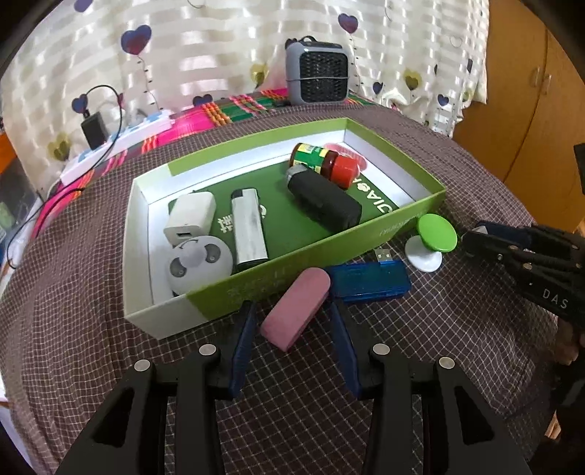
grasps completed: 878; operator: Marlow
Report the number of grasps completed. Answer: The number of grasps completed is 878.
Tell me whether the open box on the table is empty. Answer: No, the open box has several small objects in it.
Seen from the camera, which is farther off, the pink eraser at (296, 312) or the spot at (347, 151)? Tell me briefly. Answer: I'd go with the spot at (347, 151).
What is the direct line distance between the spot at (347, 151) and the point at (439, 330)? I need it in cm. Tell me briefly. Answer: Around 18.2 cm, point to point.
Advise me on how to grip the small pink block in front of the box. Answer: Squeeze gently across its narrow sides.
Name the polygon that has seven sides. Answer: A heptagon.
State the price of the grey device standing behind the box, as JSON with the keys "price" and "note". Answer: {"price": null, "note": "can't tell from the photo"}
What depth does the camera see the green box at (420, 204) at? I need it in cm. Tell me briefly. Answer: 14.0 cm, roughly.
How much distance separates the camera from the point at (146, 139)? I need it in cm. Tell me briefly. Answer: It's about 30.8 cm away.
